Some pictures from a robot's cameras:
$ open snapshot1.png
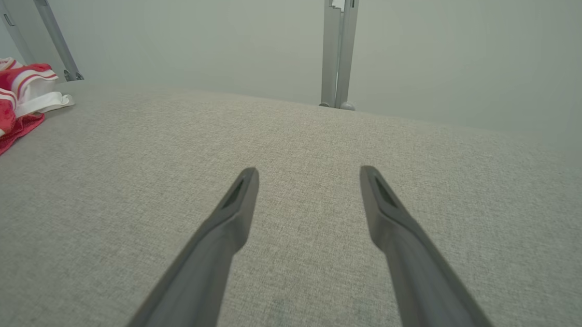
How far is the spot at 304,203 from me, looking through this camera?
21.1 cm.
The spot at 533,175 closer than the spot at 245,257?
No.
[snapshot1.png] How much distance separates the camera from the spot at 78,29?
83.5 cm.
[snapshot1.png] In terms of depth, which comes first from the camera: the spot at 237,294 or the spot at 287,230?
The spot at 237,294.
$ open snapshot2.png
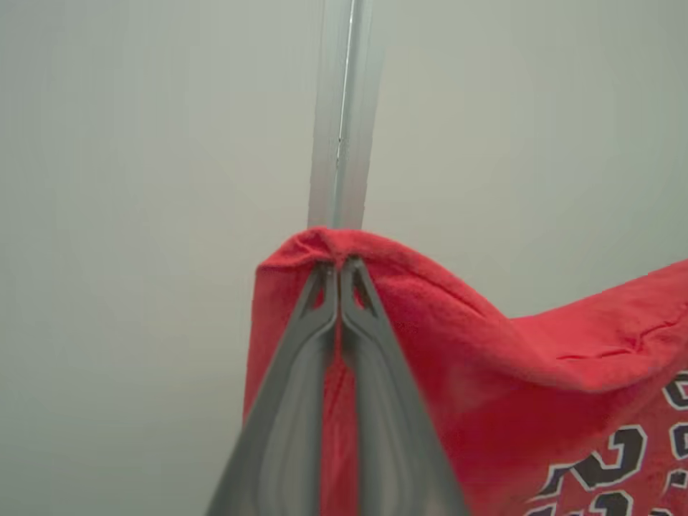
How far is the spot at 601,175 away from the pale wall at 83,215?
69.9 cm.
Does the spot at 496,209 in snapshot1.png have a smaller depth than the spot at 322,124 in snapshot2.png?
Yes.
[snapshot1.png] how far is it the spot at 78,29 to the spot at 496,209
119.9 cm.
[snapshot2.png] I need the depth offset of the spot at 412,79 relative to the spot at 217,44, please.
8.7 cm.
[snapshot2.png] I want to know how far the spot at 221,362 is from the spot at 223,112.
27.8 cm.
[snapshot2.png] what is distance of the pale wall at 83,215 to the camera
31.5 cm.
